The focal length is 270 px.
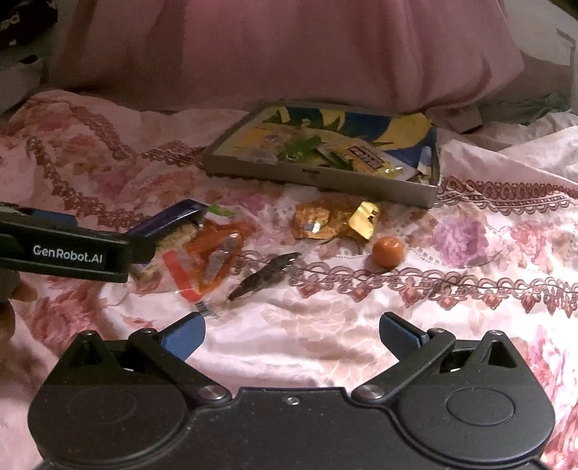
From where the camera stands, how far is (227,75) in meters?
0.632

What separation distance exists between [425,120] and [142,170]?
0.543m

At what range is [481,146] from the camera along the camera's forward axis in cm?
43.7

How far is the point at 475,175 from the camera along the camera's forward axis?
1.093 feet

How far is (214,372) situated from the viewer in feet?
0.626

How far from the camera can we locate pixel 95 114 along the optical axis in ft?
1.495

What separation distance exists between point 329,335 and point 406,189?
0.682 ft

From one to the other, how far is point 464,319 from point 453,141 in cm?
29.8

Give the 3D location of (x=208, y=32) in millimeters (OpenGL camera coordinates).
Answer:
(-229, 592, -533)

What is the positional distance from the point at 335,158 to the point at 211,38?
0.543 metres

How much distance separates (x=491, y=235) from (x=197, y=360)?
1.153 feet

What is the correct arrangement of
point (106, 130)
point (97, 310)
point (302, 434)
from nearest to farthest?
1. point (302, 434)
2. point (97, 310)
3. point (106, 130)

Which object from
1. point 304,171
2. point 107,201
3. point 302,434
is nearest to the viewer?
point 302,434

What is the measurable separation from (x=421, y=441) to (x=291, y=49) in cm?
75.4

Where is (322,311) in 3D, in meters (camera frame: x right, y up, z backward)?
(0.027, -0.055, -0.238)

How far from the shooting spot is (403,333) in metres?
0.104

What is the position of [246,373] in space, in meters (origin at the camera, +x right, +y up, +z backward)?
(-0.036, -0.097, -0.194)

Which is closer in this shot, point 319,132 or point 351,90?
point 319,132

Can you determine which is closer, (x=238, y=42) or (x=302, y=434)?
(x=302, y=434)

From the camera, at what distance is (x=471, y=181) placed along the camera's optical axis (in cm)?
33.8

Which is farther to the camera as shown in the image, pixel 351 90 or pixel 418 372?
pixel 351 90

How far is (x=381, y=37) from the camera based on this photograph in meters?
0.432

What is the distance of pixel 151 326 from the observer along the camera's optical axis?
0.700 ft
